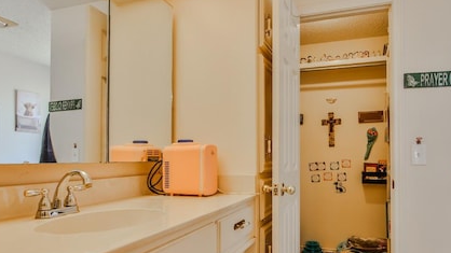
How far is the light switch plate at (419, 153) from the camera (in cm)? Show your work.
Opposite edges: (419, 144), (419, 165)
True span: about 13.5 cm
Span in pixels = 165 - 144 = 21 px
Focal length: about 310 px
Distance from the camera = focal length * true span / span in pixels = 310 * 13.5 / 21 = 199.3 cm
